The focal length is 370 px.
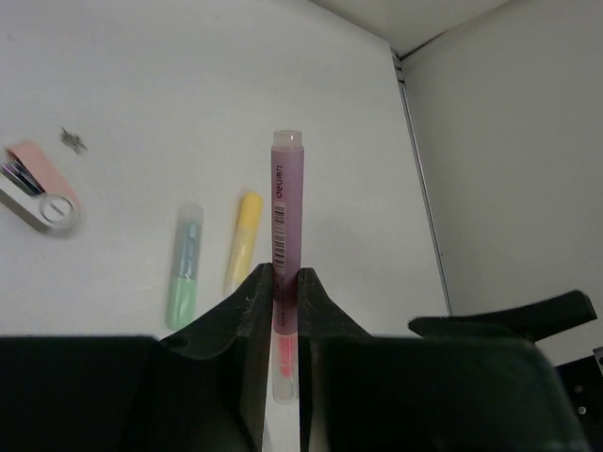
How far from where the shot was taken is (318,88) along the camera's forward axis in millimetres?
555

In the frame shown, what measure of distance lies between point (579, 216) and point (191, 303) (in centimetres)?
70.0

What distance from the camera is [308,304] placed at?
3.96 inches

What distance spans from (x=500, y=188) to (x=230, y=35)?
60.0 cm

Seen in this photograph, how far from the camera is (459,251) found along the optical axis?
822 millimetres

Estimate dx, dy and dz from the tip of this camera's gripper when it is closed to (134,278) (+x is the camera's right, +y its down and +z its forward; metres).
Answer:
(-0.136, 0.023, 0.167)

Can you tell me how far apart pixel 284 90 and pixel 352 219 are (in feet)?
0.687

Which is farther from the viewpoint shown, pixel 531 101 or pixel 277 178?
pixel 531 101

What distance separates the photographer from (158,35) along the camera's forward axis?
0.374 m

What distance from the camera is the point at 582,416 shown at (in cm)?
23.2

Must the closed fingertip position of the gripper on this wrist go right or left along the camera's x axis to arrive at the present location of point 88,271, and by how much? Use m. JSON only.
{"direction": "left", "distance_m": 0.162}

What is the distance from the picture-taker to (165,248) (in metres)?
0.341

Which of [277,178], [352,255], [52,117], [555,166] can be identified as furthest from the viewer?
[555,166]

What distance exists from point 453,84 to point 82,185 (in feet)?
2.476

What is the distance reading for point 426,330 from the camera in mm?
272

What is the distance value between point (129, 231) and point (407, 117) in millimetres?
664

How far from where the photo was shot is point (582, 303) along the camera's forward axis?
25.2 cm

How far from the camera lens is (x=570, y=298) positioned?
0.846ft

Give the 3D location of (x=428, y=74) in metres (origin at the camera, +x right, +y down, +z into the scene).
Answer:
(0.291, -0.350, 0.817)

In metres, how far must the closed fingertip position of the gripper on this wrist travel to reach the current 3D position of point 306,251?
0.325

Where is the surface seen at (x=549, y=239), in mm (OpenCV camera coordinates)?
(484, 15, 700)

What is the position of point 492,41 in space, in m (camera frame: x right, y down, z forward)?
(0.385, -0.376, 0.721)

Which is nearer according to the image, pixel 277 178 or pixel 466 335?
pixel 277 178

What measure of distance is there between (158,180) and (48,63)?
0.125 meters

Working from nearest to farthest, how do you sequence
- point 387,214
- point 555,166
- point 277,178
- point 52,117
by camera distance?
point 277,178
point 52,117
point 387,214
point 555,166

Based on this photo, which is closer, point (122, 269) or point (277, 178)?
point (277, 178)

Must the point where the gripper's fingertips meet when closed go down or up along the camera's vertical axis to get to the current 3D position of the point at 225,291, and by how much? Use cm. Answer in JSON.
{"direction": "down", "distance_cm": 4.4}
